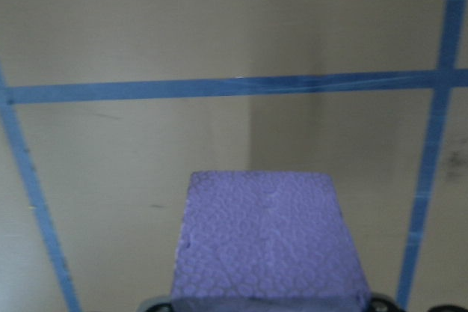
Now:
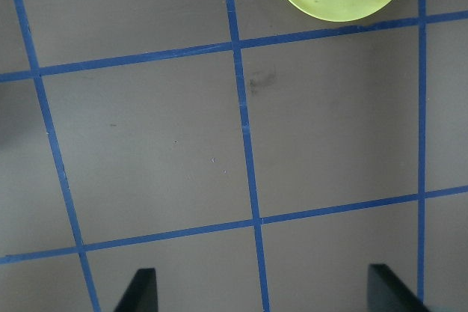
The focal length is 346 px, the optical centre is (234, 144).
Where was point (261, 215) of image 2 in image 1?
out of view
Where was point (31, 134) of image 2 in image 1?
[3, 206]
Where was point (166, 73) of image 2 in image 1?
[276, 124]
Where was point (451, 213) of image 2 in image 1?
out of view
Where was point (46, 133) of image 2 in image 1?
[30, 208]
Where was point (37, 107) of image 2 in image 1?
[9, 162]
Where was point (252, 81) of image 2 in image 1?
[456, 155]
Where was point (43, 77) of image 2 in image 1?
[17, 107]
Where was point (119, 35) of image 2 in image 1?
[183, 34]
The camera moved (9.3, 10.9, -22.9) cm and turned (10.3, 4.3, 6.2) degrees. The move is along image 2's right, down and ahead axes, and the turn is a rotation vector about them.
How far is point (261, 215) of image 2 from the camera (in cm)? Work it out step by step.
Same point in image 1: out of view, so can't triangulate
Depth ≈ 48.0 cm
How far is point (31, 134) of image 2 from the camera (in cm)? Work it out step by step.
Same point in image 1: (3, 206)
Lens distortion: small
With the camera's turn undone = (3, 206) rotated by (-10.3, -4.3, -6.2) degrees = (-39, 308)
Parallax in y = 308 − 134 = 174 px
Pixels from centre = 308 − 144 = 164 px
Depth = (focal length × move down − pixels from centre × move ahead) ÷ parallax = (346 × 10.9 − 164 × (-22.9)) ÷ 174 = (3771.4 − (-3755.6)) ÷ 174 = 7527 ÷ 174 = 43.3 cm
